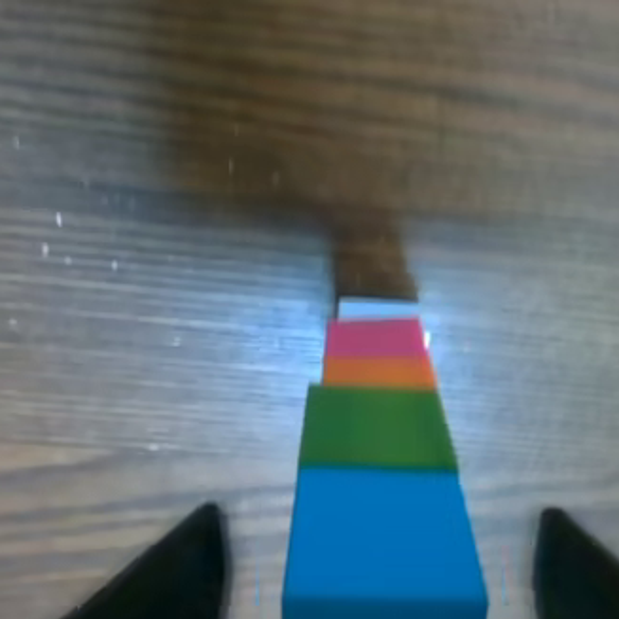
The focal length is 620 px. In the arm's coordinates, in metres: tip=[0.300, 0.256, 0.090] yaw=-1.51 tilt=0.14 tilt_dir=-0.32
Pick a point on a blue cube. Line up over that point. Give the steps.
Blue cube: pixel (387, 604)
Going straight down, the gripper lands at: (379, 537)
Offset right in the picture ≈ 0.000 m
Offset up in the picture ≈ 0.007 m (as if seen from straight overhead; perspective puts the point's pixel below the landing spot)
Picture right, in the arm's axes = (cos(yaw), sin(yaw)) = (cos(-1.51), sin(-1.51)) = (0.061, -0.998)
Picture up, in the arm's axes = (-sin(yaw), cos(yaw)) = (0.998, 0.061)
Move = offset right * picture right + offset up * picture up = 0.000 * (0.061, -0.998) + 0.007 * (0.998, 0.061) = (0.007, 0.000) m
Target = tip + move = (0.300, 0.256) + (0.007, 0.000) = (0.307, 0.256) m
Length of the move = sqrt(0.007^2 + 0.000^2) = 0.007 m
Lined up already (within 0.02 m)? 0.007 < 0.02, so yes
